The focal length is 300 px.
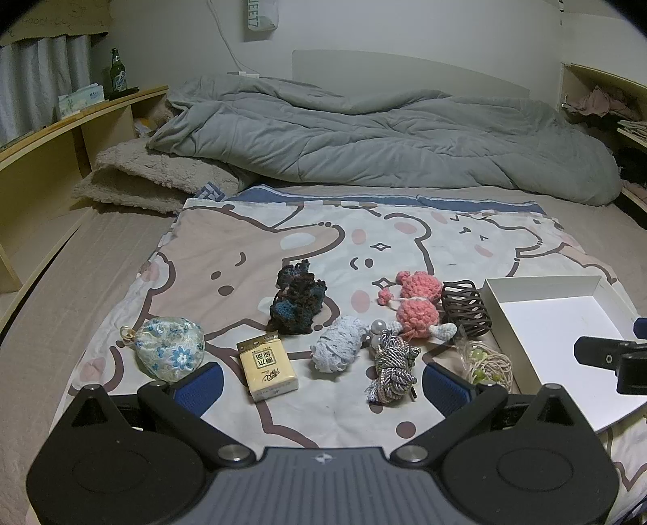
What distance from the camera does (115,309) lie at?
38.4 cm

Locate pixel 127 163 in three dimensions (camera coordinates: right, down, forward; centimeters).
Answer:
(-49.4, -33.4, 59.2)

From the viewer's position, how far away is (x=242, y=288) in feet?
1.510

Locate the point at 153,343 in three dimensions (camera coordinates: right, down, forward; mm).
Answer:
(-212, 61, 333)

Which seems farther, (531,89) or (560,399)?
(531,89)

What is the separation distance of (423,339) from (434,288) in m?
0.075

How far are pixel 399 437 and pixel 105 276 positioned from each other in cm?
58.6

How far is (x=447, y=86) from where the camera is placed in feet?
3.364

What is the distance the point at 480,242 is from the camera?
22.36 inches

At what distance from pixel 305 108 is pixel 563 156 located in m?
1.029

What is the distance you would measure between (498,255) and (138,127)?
1301 millimetres

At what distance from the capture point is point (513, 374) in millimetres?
325

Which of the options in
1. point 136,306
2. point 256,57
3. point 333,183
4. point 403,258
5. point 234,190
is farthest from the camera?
point 256,57

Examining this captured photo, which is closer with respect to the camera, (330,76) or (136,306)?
(136,306)

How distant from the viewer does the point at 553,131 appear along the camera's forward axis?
0.880 metres

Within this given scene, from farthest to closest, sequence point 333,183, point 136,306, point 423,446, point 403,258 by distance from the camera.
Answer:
1. point 333,183
2. point 403,258
3. point 136,306
4. point 423,446

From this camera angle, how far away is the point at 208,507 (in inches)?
1.68

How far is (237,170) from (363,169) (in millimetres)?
342

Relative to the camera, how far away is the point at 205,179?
67.4 cm

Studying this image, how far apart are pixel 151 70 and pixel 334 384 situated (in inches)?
57.44

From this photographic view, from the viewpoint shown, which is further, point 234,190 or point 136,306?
point 234,190

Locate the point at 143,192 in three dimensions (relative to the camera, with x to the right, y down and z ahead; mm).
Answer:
(-465, -268, 651)

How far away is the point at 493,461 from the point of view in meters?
0.051
